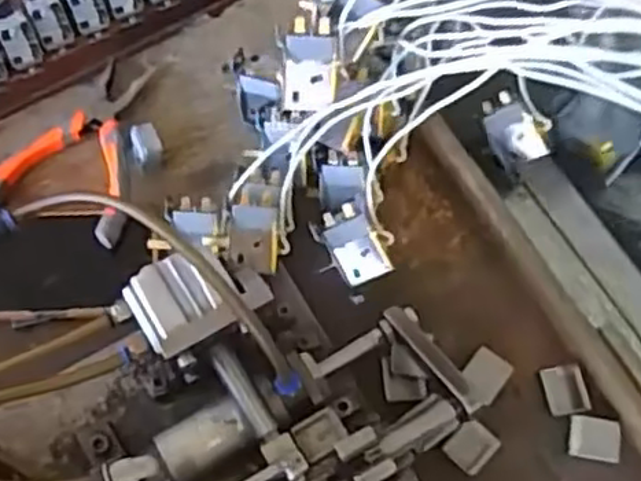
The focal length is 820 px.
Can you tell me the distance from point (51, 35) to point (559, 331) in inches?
16.09

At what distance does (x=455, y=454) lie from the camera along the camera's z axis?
52.6 centimetres

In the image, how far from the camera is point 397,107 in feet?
1.825

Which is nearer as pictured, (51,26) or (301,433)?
(301,433)

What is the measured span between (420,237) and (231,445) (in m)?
0.208

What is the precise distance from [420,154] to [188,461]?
272 millimetres

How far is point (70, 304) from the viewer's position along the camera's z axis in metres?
0.537

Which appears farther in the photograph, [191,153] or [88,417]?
[191,153]

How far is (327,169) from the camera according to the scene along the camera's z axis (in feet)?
1.781

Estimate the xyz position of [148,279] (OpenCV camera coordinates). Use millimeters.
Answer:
(-100, 23, 475)

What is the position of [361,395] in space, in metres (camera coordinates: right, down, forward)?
(0.027, 0.102, 0.539)

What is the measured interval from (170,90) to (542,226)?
0.296 metres

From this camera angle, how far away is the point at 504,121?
0.595m

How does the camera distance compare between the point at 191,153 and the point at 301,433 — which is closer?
the point at 301,433

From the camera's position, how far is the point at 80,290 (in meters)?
0.542

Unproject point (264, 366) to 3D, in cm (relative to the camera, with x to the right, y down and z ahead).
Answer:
(-3.5, 7.7, 50.0)

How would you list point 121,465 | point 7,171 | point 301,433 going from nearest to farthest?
1. point 121,465
2. point 301,433
3. point 7,171

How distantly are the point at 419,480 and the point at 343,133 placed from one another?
0.227 meters

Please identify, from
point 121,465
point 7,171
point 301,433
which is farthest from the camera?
point 7,171

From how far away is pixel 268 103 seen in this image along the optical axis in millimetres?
565

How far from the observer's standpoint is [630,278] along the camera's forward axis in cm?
62.0

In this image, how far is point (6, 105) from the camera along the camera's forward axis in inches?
24.07

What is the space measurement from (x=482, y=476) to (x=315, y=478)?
0.122 metres
